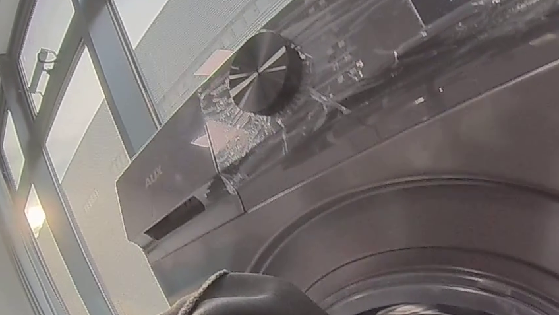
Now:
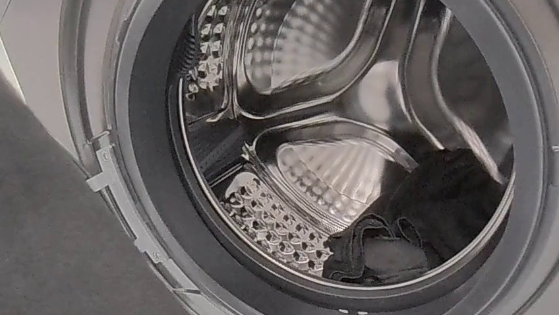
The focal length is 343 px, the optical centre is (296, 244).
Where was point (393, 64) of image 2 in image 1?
hidden
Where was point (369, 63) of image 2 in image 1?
hidden
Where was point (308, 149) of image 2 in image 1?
out of view
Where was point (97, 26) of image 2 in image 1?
hidden
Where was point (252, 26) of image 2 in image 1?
hidden
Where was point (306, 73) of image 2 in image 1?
hidden
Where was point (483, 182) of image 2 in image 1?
out of view
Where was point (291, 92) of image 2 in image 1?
hidden
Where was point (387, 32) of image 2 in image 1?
hidden
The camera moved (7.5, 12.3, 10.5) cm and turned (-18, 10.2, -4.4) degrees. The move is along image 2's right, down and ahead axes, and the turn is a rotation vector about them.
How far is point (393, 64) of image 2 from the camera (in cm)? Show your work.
Match in image 1: hidden, so can't triangulate
Depth by eye ≈ 38.2 cm
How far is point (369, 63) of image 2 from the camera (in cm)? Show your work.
Match in image 1: hidden, so can't triangulate
Depth by eye ≈ 39.3 cm
